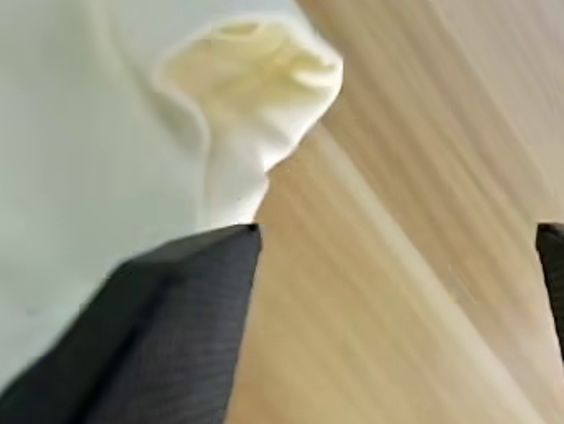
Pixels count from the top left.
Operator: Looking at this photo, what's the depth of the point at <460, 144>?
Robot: About 25.6 centimeters
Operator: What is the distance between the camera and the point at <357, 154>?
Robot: About 20.8 centimeters
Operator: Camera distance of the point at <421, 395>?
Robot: About 18.9 centimeters
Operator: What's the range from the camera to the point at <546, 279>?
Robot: About 9.3 centimeters
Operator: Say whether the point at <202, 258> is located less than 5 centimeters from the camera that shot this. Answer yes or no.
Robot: No
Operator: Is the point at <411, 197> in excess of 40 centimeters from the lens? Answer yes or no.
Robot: No
